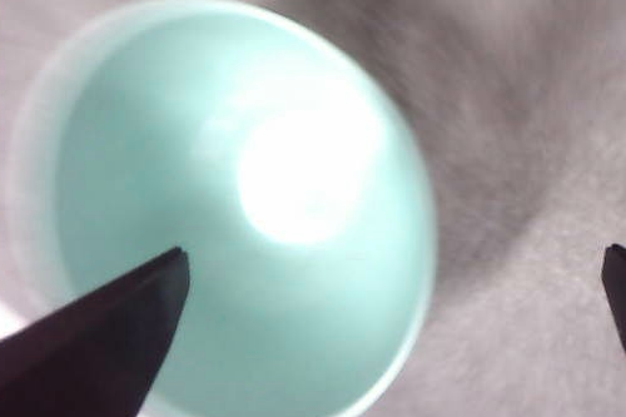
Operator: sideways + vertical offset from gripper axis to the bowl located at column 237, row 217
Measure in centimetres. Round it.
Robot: The gripper should go 6 centimetres left and 3 centimetres down.
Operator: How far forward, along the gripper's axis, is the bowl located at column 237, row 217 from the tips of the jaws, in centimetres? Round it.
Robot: Approximately 7 centimetres.
